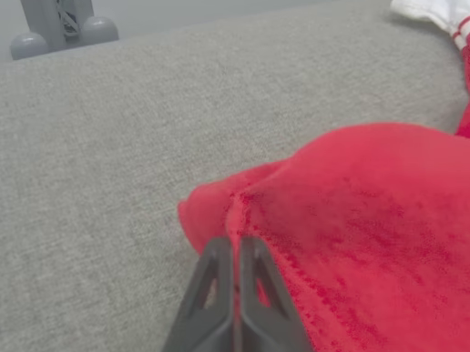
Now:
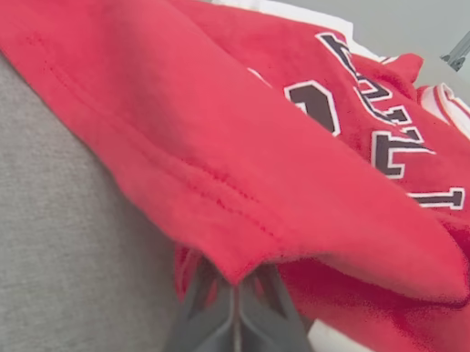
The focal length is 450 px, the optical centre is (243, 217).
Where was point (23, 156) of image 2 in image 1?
hidden
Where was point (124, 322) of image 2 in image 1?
out of view
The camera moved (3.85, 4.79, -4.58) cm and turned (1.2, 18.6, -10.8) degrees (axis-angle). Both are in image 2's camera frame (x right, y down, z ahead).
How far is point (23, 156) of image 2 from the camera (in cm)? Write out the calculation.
In image 1: hidden, so can't triangulate
Depth ~ 15.8 cm
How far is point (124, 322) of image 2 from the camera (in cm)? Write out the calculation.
In image 1: out of view, so can't triangulate
Depth ~ 13.8 cm
